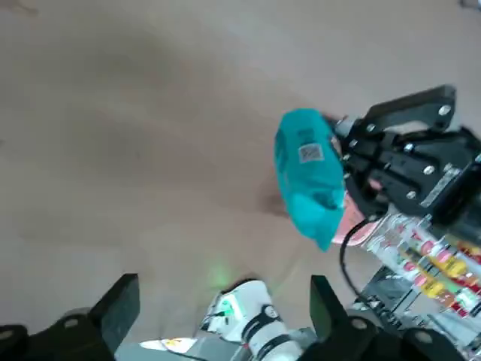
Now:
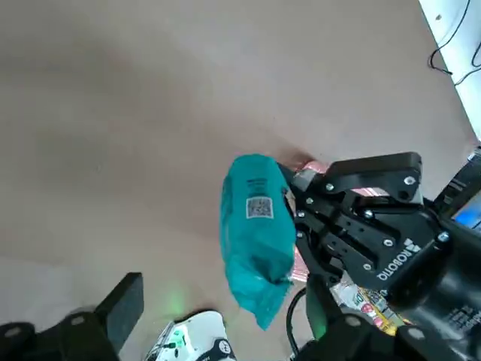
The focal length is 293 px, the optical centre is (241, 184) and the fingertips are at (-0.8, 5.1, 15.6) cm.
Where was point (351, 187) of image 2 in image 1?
[390, 126]
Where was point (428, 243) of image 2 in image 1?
[466, 166]
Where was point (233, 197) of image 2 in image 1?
[286, 147]
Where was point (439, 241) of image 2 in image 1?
[476, 163]
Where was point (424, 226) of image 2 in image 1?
[462, 151]
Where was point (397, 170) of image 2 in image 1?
[432, 103]
